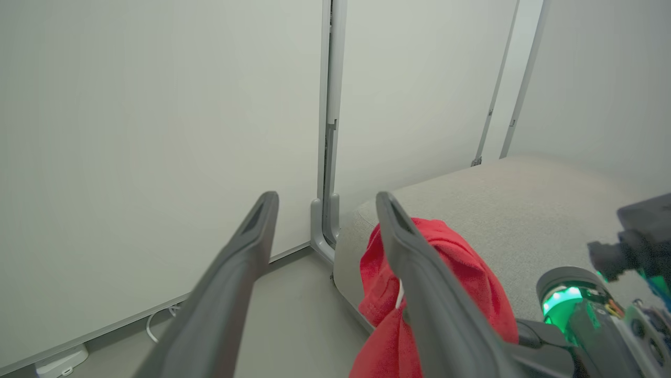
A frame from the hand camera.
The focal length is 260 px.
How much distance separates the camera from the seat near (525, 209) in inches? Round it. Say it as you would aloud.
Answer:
twenty-two inches
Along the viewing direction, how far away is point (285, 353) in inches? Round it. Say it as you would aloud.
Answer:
twenty-four inches
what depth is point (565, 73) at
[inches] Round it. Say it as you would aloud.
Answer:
forty-two inches
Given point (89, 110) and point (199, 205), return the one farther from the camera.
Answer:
point (199, 205)
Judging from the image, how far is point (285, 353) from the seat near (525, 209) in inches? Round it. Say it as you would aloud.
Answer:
twenty-six inches
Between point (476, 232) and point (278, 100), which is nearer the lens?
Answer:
point (476, 232)
